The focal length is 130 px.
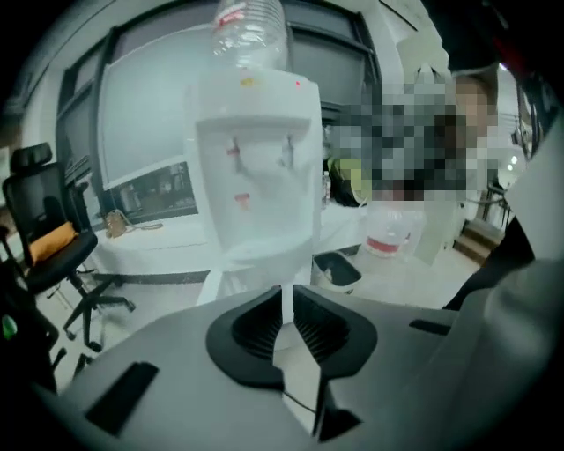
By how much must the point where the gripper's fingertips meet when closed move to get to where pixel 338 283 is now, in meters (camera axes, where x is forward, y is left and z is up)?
(0.475, -0.257, -0.239)

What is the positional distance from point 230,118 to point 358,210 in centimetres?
87.8

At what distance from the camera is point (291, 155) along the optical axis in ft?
0.889

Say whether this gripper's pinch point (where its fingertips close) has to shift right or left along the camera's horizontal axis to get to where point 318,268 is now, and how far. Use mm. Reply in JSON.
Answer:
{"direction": "right", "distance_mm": 157}

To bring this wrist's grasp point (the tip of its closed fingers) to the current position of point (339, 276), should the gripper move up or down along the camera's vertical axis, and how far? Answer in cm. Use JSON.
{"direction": "down", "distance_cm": 22.3}

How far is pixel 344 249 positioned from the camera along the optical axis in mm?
903

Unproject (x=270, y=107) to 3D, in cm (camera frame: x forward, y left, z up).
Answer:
(22.1, 2.8, 23.4)

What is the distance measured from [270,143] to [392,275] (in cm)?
99.1

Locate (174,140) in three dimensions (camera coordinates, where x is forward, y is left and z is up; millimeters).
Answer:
(698, 772, 586)

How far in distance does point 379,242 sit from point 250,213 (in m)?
0.741

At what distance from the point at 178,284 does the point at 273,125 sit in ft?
3.432

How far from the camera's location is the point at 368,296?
60.1 cm

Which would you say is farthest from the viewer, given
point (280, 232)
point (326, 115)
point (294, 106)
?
point (326, 115)

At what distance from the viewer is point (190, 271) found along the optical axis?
734 mm

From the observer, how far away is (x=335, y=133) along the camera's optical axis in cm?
94.3

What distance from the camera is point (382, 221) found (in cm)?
66.3

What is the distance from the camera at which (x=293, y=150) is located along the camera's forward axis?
0.272 m

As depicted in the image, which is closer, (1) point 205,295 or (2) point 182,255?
(1) point 205,295

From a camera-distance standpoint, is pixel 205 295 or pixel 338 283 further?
pixel 338 283

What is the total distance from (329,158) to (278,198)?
0.875 m

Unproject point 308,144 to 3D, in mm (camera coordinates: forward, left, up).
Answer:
(277, -57, 178)

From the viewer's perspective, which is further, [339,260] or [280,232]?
[339,260]

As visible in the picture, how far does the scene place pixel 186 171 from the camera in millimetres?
807

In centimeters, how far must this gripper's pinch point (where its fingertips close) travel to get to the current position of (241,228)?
23.5

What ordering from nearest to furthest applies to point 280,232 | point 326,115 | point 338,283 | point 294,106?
point 294,106, point 280,232, point 338,283, point 326,115

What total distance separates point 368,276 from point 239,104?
38.18 inches

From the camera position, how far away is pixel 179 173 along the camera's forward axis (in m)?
0.800
